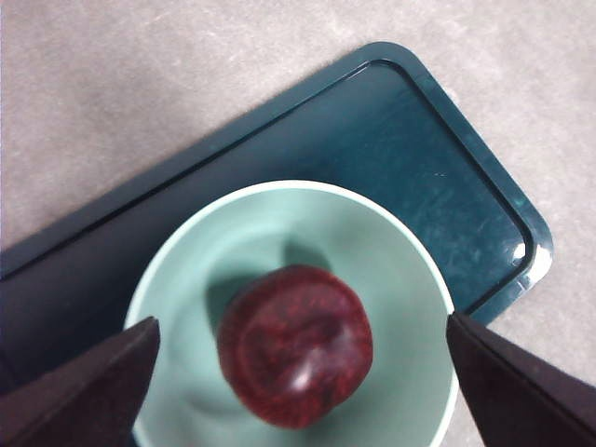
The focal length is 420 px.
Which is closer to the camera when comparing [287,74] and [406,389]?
[406,389]

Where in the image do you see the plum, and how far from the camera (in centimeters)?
(295,347), 15.1 centimeters

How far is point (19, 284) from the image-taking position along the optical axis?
0.191m

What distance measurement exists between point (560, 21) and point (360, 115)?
0.539ft

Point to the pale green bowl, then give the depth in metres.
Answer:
(391, 270), 0.180 metres

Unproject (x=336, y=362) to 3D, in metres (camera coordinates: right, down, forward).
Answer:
(0.012, 0.051, 0.155)

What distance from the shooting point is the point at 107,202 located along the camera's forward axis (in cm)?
20.6

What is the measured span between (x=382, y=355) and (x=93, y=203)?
0.153m

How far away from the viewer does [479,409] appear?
0.343 feet

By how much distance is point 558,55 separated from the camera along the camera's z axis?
10.93 inches

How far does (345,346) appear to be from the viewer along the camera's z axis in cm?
15.6

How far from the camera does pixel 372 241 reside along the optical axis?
0.180 m

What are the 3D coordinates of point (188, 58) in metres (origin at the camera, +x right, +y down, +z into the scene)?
(-0.065, -0.092, 0.236)

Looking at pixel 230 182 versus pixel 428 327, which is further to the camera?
pixel 230 182

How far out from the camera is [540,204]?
9.80 inches

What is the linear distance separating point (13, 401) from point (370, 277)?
5.48 inches

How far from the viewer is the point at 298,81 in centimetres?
24.3

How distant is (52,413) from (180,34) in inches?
8.43

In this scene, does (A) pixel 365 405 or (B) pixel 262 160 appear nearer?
(A) pixel 365 405
